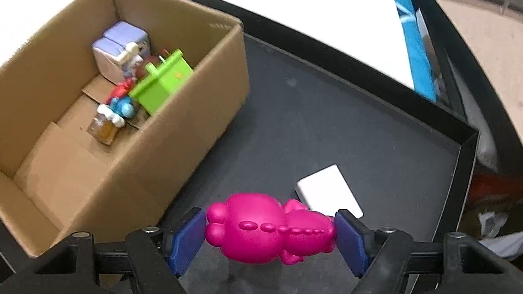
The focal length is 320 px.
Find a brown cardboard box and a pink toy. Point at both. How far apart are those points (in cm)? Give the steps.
Brown cardboard box: at (45, 176), depth ≈ 25.0 cm
Pink toy: at (252, 229), depth ≈ 13.5 cm
Gap in the image plane ≈ 20.5 cm
Depth gap = 25.0 − 13.5 = 11.5 cm
Distance = √(gap in the image plane² + depth gap²) = √(20.5² + 11.5²) = 23.5 cm
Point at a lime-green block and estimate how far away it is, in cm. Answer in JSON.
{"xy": [163, 79], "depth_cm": 23.0}
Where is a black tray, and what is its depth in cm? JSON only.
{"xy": [403, 153], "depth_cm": 29.9}
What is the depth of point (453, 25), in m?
0.39
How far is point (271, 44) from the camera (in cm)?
35.4
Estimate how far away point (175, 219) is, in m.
0.25
